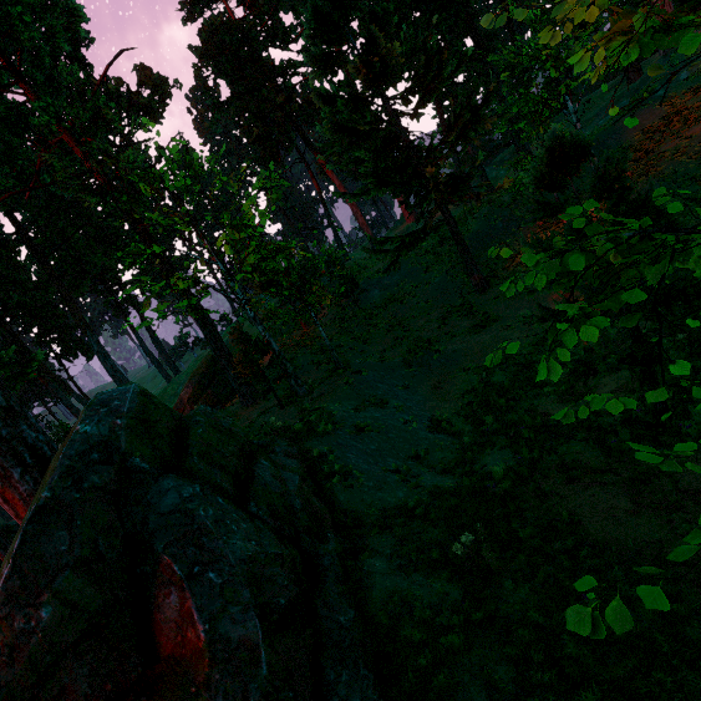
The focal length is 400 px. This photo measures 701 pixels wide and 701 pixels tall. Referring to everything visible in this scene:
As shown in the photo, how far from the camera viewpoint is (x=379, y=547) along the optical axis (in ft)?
23.9

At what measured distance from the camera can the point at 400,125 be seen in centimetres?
1945

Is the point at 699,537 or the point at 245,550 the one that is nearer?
the point at 699,537

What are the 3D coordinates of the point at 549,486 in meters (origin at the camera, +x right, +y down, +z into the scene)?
(3.81, 2.61, 7.84)

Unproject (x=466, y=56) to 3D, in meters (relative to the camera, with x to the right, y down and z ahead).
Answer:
(5.16, -13.19, 18.12)

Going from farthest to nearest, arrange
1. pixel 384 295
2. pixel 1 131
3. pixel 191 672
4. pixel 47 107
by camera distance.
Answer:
pixel 384 295 → pixel 1 131 → pixel 47 107 → pixel 191 672

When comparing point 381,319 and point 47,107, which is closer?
point 47,107

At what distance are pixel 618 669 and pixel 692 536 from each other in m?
4.24

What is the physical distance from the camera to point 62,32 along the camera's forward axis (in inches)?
611

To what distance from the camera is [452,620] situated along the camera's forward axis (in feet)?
17.3

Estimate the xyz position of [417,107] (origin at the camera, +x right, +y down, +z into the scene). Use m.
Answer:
(3.05, -11.15, 18.43)

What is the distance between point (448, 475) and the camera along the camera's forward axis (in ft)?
32.4

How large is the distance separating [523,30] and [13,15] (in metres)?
86.3

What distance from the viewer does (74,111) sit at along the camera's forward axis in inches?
540

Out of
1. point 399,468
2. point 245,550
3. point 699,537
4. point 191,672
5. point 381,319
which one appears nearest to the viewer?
point 699,537

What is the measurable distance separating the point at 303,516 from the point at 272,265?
1095cm

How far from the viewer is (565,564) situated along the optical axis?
19.8 feet

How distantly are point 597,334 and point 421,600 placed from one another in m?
4.67

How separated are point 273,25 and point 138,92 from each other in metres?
13.5

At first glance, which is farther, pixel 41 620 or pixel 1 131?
pixel 1 131

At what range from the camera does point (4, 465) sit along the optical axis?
802cm

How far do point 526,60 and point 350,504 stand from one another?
2445 centimetres

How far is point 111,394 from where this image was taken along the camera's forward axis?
23.9ft
